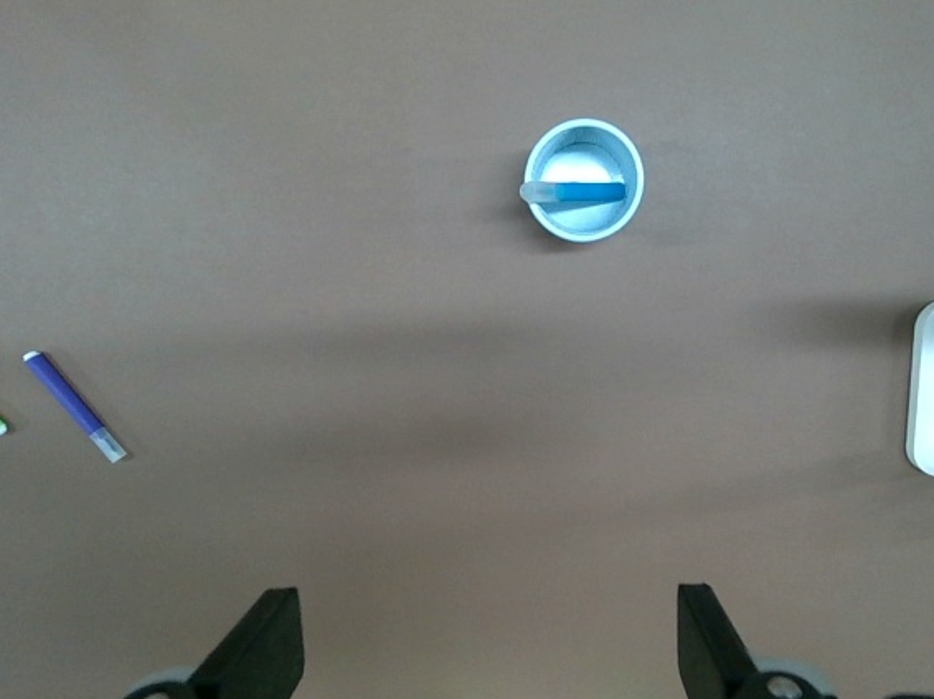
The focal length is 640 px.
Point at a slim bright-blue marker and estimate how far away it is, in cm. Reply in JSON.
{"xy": [38, 361], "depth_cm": 61.1}
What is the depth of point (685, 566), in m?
0.642
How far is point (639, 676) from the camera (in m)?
0.671
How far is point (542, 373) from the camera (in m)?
0.607
